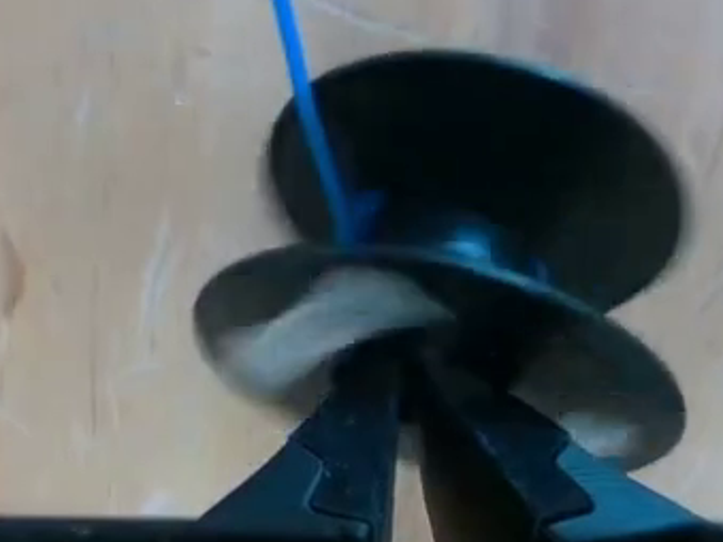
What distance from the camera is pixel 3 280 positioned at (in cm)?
13.2

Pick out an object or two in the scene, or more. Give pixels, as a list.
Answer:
- black spool (476,248)

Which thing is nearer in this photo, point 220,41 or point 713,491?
point 220,41

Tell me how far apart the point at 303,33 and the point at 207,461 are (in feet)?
0.292

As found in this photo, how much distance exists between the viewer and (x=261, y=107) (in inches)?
4.86

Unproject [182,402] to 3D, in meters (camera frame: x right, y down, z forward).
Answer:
(-0.037, 0.027, 0.141)

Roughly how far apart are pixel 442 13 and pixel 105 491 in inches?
4.68

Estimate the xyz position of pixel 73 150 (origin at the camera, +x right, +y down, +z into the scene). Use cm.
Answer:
(-5.3, -2.2, 12.5)

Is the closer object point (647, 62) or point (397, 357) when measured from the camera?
point (397, 357)

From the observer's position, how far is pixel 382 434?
77 mm

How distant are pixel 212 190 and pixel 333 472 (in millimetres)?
74

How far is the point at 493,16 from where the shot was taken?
120 mm

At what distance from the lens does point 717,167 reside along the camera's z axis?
5.07 inches

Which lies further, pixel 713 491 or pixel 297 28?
pixel 713 491

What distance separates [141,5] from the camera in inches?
4.64

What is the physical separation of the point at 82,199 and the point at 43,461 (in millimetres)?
59

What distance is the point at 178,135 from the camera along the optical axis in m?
0.125

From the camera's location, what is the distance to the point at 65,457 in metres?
0.145
